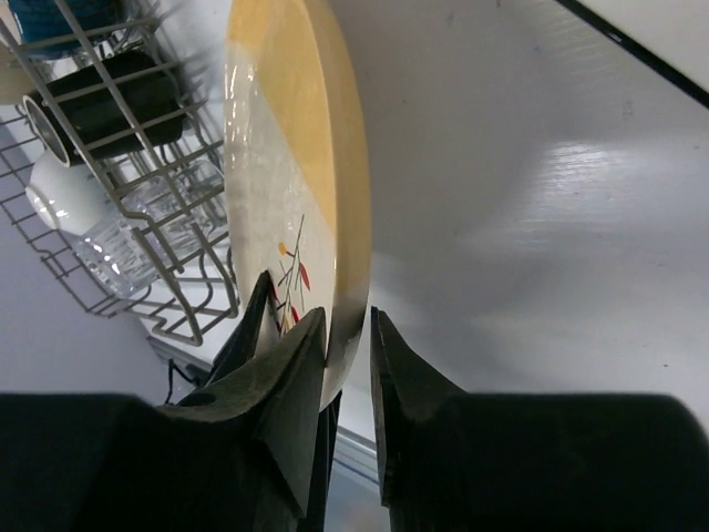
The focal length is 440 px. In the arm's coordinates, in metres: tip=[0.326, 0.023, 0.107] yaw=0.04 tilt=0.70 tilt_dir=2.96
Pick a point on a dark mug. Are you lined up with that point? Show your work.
Dark mug: pixel (94, 113)
Spot straight below the gripper: (347, 317)
Error right in the image ≈ -0.232 m
Error up in the image ≈ 0.003 m
Image right, in the arm's axes = (cos(yaw), sin(yaw)) = (cos(0.04), sin(0.04)) = (0.999, 0.040)
Image up, in the arm's axes = (-sin(yaw), cos(yaw)) = (-0.040, 0.999)
Move = error right × image right + error up × image up = -0.232 × (0.999, 0.040) + 0.003 × (-0.040, 0.999) = (-0.232, -0.006) m
Goal = tip + move = (0.326, 0.023) + (-0.232, -0.006) = (0.094, 0.017) m
Distance to move = √((-0.232)² + (-0.006)²) = 0.232 m
Lined up (within 0.02 m)? 0.232 ≥ 0.02, so no
